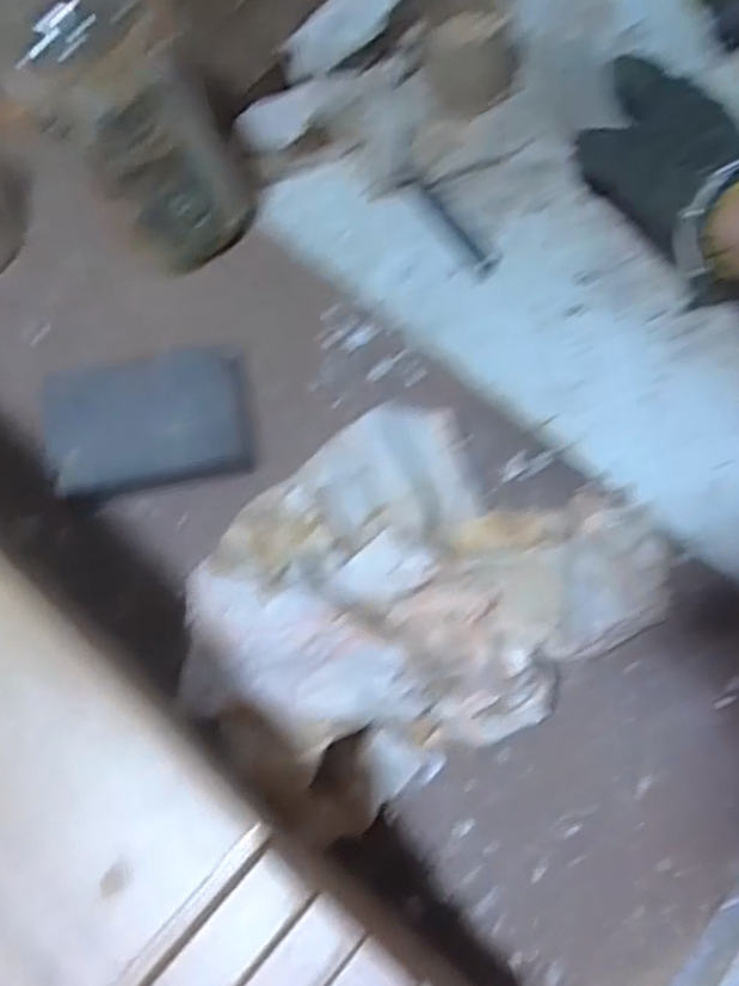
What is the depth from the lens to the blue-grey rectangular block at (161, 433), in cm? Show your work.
Opposite edges: (43, 445), (249, 406)
Actual size across the view: about 11.2 cm
Apparent size = sqrt((249 - 43)^2 + (445 - 406)^2) = 210 px
Focal length: about 780 px
Distance = focal length * actual size / apparent size = 780 * 11.2 / 210 = 41.6 cm
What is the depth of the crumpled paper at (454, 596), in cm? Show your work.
Opposite edges: (281, 810), (637, 506)
Actual size across the view: about 22.9 cm
Apparent size = sqrt((637 - 281)^2 + (810 - 506)^2) = 468 px
Distance = focal length * actual size / apparent size = 780 * 22.9 / 468 = 38.2 cm
